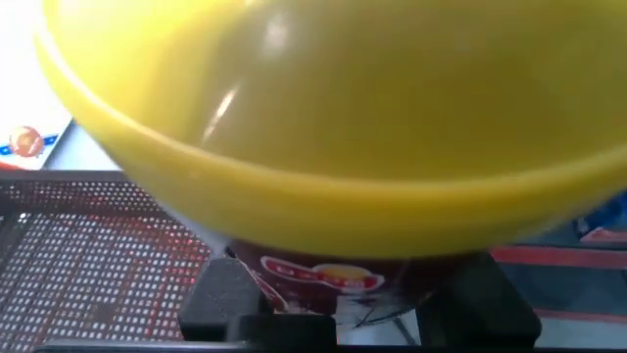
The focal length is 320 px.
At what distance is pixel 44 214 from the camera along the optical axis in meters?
0.52

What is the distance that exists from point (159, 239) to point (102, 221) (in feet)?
0.36

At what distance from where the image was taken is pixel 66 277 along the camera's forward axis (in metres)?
0.46

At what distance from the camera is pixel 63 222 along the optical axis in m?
0.51

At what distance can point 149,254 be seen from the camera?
18.49 inches

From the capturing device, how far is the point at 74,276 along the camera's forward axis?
46.4cm

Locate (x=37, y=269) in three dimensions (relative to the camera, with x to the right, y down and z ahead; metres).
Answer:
(-0.415, 0.132, 0.474)

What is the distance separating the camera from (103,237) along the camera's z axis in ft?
1.61

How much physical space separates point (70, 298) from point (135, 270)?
0.10 metres

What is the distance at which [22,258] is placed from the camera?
484 millimetres

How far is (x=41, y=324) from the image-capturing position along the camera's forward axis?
1.424ft

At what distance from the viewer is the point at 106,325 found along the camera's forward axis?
0.42 metres

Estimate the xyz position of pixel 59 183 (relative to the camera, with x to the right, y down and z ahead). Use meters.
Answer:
(-0.383, 0.005, 0.475)

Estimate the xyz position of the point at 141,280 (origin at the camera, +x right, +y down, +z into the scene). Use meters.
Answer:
(-0.246, 0.142, 0.450)

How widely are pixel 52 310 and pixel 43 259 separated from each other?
0.09 m
